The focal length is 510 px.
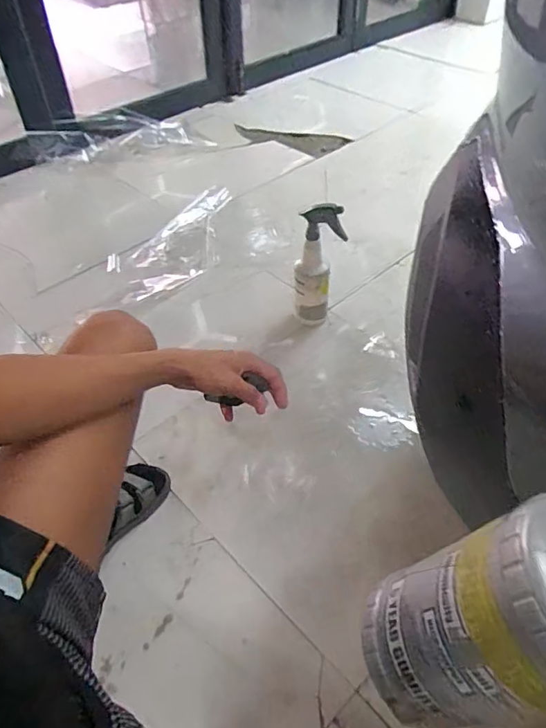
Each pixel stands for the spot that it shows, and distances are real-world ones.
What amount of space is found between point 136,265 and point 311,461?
88.2cm

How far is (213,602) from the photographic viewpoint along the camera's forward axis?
2.785 feet

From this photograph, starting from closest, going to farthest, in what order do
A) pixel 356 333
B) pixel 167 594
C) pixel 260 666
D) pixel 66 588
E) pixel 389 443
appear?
pixel 66 588 < pixel 260 666 < pixel 167 594 < pixel 389 443 < pixel 356 333

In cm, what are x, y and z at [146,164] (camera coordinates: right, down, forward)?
(-53.6, -84.5, 217.8)

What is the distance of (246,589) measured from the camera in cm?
86.1

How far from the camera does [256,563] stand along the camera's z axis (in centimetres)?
89.3

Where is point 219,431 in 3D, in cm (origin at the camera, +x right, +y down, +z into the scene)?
(-11.9, 14.9, 113.2)

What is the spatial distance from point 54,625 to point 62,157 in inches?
83.47

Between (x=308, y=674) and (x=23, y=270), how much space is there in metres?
1.425

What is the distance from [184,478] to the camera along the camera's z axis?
3.510 ft

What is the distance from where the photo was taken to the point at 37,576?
18.74 inches

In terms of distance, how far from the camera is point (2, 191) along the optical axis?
7.724ft

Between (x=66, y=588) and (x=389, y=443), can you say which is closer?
(x=66, y=588)

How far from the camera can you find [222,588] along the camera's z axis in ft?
2.835

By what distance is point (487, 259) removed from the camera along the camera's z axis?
0.439 m

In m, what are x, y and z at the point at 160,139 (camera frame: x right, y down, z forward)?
(-0.475, -0.952, 2.183)

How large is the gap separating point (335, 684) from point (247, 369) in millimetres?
520

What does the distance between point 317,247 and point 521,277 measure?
0.652 m

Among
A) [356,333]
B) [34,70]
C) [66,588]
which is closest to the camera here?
[66,588]

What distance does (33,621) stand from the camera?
0.459 meters

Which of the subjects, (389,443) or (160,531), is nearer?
(160,531)

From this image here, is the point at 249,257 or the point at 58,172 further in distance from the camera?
the point at 58,172

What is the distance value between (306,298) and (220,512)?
1.877ft
